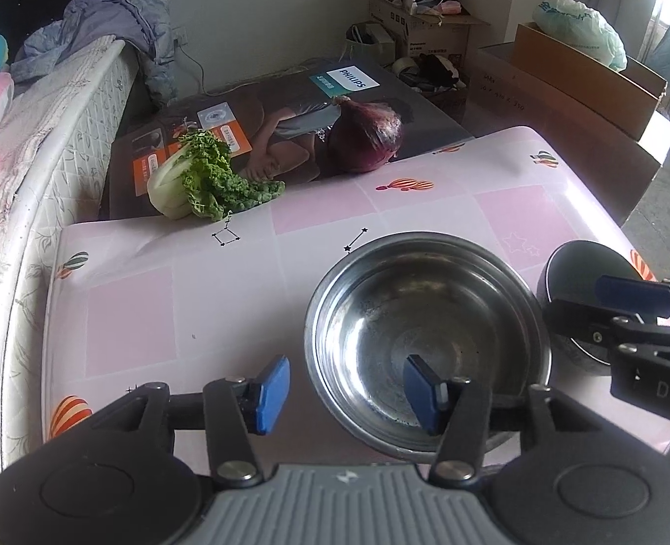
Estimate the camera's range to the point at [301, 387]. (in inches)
Roughly 10.5 inches from the viewpoint.
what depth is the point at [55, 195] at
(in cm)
Roughly 51.3 centimetres.
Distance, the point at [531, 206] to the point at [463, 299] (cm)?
I'd say 17.4 centimetres.
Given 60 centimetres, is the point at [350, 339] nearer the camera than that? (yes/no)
Yes
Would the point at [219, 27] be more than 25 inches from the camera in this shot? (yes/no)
Yes
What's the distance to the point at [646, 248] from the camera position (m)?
The camera is 0.917 metres from the point at [646, 248].
